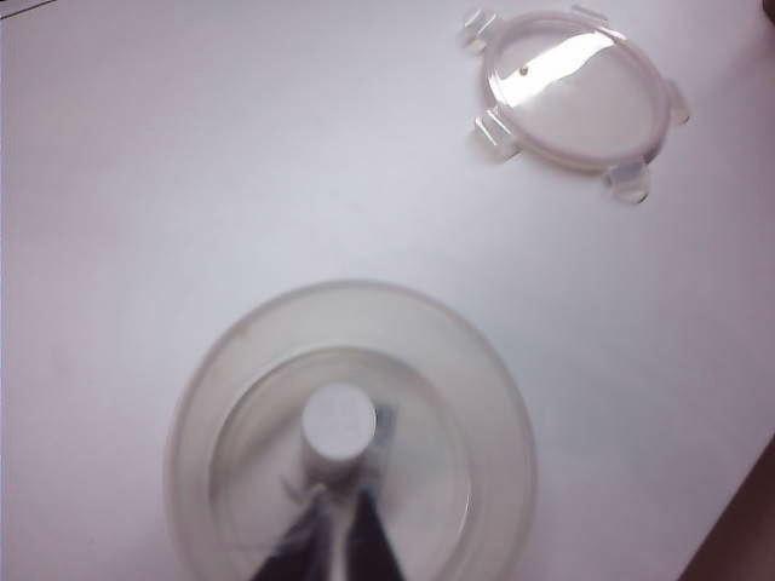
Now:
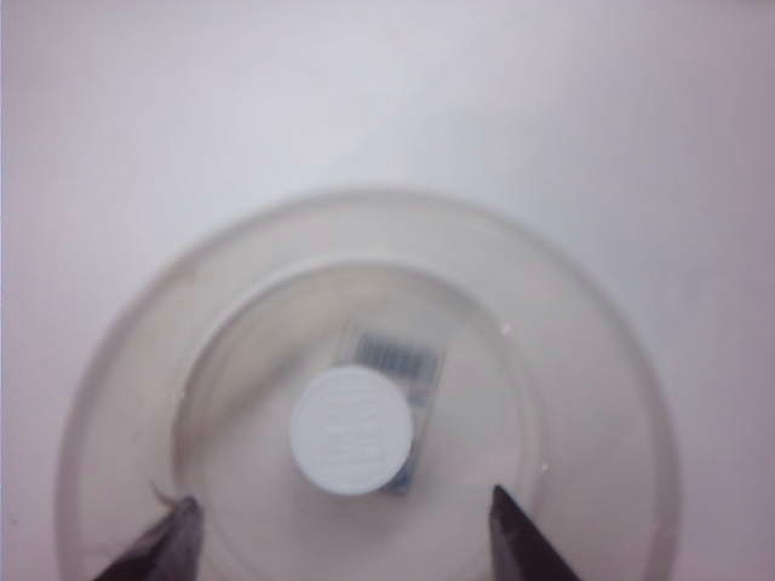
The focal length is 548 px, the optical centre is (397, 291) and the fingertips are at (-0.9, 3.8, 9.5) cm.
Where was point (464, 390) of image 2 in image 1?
[413, 435]
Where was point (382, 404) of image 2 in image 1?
[357, 405]
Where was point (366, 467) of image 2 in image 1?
[348, 442]
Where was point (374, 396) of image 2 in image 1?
[353, 401]
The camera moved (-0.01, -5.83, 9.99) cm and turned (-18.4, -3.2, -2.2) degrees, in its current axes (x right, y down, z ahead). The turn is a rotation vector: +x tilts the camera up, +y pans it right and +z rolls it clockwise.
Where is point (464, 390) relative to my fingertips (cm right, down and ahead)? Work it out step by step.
Match in image 1: (413, 435)
Lens distortion: small
With the camera's turn undone = (413, 435) rotated by (18.4, 3.2, 2.2) degrees = (441, 257)
Disparity in y = 257 - 390 = -133 px
Pixels from centre = 257 - 291 = -34 px
Depth = (focal length · move down - pixels from centre · move ahead) / disparity = (548 · (-5.83) - (-34) · 9.99) / (-133) = (-3194.84 - (-339.66)) / (-133) = -2855.18 / (-133) = 21.5 cm
Right of the camera = (x - centre x) · depth / focal length = (464 - 397) · 21.5 / 548 = 2.6 cm
Down from the camera = (y - centre y) · depth / focal length = (390 - 291) · 21.5 / 548 = 3.9 cm
Offset = (right, down, depth) - fingertips = (2.6, 3.9, 21.5) - (-0.9, 3.8, 9.5) = (3.5, 0.1, 12.0) cm
Between the fingers? no
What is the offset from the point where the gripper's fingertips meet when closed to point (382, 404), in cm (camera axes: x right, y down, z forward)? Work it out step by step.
Match in image 1: (357, 405)
Lens distortion: small
With the camera's turn undone = (357, 405) rotated by (18.4, 3.2, 2.2) degrees = (387, 226)
Disparity in y = 226 - 404 = -178 px
Pixels from centre = 226 - 291 = -65 px
Depth = (focal length · move down - pixels from centre · move ahead) / disparity = (548 · (-5.83) - (-65) · 9.99) / (-178) = (-3194.84 - (-649.35)) / (-178) = -2545.49 / (-178) = 14.3 cm
Right of the camera = (x - centre x) · depth / focal length = (382 - 397) · 14.3 / 548 = -0.4 cm
Down from the camera = (y - centre y) · depth / focal length = (404 - 291) · 14.3 / 548 = 2.9 cm
Offset = (right, down, depth) - fingertips = (-0.4, 2.9, 14.3) - (-0.9, 3.8, 9.5) = (0.5, -0.9, 4.8) cm
Between the fingers? no
